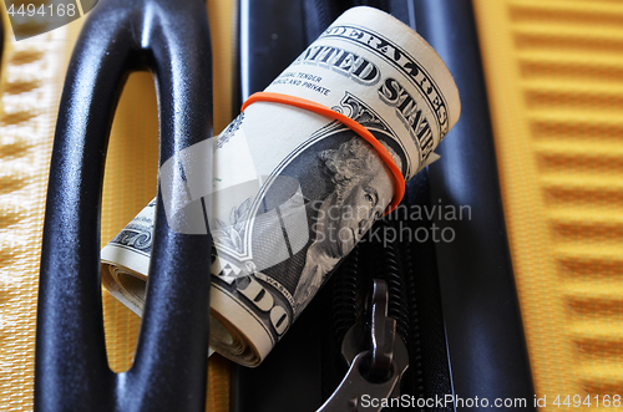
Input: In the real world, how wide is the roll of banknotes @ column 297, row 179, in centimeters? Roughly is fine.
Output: 3 cm.
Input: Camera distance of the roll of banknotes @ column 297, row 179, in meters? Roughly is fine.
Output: 0.13 m.
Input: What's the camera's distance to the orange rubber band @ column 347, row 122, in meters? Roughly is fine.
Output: 0.13 m.
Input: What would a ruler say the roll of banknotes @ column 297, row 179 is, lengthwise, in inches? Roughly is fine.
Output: 3 in.
